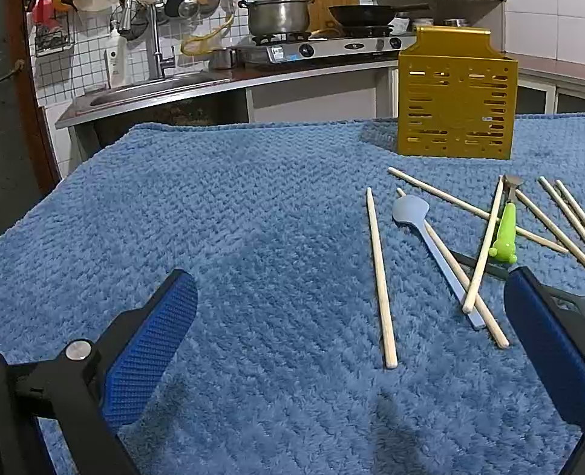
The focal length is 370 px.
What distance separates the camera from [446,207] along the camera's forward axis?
330mm

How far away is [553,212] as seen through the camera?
0.298 metres

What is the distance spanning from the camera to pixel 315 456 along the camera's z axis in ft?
0.514

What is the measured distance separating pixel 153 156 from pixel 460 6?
6.774 feet

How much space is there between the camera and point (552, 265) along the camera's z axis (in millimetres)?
236

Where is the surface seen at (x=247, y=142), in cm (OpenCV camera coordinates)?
(-6.8, -13.9, 54.1)

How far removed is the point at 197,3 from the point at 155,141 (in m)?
1.058

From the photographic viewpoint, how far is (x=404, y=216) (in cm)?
31.4

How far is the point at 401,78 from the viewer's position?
0.403 m

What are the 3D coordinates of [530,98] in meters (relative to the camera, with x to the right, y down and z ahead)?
(0.865, -0.484, 1.090)

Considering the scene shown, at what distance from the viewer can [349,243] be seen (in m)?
0.302

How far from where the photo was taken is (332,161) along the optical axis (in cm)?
45.1

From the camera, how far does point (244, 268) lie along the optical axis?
28.8 centimetres

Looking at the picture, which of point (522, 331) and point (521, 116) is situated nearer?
point (522, 331)

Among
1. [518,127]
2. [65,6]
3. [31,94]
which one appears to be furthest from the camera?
[31,94]

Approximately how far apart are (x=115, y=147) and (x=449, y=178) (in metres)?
0.489

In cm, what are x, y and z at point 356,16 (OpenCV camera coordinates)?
(25.0, -92.2, 135.1)

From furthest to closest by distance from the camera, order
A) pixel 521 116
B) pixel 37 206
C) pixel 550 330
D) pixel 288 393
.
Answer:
pixel 521 116, pixel 37 206, pixel 288 393, pixel 550 330

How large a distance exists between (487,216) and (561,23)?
1.747m

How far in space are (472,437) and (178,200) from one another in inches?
13.71

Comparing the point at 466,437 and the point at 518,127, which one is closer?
the point at 466,437

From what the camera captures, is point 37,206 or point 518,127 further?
point 518,127

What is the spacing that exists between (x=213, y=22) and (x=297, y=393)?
1.646 meters
